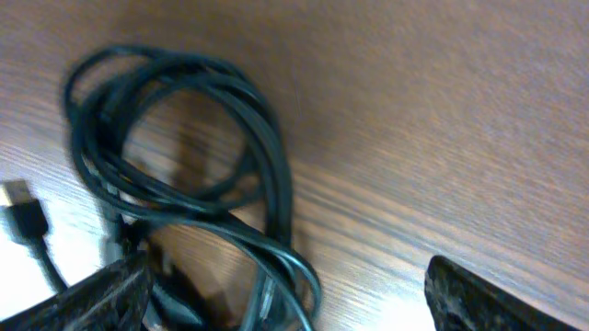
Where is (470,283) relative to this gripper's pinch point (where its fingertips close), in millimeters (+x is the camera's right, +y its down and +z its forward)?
(45, -5, -21)

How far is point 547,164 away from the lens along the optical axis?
6.06 inches

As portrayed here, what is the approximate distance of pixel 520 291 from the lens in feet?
0.506

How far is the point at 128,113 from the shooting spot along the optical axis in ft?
0.493

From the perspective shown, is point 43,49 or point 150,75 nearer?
point 150,75

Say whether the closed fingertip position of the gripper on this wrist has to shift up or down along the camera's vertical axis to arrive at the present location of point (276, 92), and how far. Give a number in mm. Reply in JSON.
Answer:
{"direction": "up", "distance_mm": 76}

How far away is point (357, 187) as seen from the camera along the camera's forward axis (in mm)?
164

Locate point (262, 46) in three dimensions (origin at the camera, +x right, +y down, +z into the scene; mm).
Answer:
(-17, -68, 171)

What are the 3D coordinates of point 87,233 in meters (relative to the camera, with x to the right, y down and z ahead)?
(-0.124, 0.042, 0.180)

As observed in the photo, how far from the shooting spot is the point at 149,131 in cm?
17.7

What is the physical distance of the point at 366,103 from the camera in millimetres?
164

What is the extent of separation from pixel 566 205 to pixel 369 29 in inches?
5.43

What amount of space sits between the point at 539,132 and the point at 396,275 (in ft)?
0.348

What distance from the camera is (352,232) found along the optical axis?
0.164 m

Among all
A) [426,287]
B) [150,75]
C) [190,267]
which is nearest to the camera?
[426,287]

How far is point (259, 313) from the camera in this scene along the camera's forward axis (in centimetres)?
14.9

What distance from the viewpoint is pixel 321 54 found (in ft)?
0.548

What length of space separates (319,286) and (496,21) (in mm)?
168

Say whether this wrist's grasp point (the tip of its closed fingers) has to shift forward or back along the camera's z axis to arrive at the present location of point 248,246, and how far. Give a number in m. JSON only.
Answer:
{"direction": "forward", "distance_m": 0.049}

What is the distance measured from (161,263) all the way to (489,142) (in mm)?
195

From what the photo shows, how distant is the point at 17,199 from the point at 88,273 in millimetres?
67

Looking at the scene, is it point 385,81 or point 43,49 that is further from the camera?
point 43,49

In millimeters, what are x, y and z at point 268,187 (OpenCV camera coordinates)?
(-12, 12, 156)

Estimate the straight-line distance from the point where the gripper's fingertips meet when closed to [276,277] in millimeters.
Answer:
51

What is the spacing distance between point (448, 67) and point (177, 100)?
15.3 cm

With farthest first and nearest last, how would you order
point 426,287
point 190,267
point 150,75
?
1. point 190,267
2. point 150,75
3. point 426,287

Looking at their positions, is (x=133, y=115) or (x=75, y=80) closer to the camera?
(x=133, y=115)
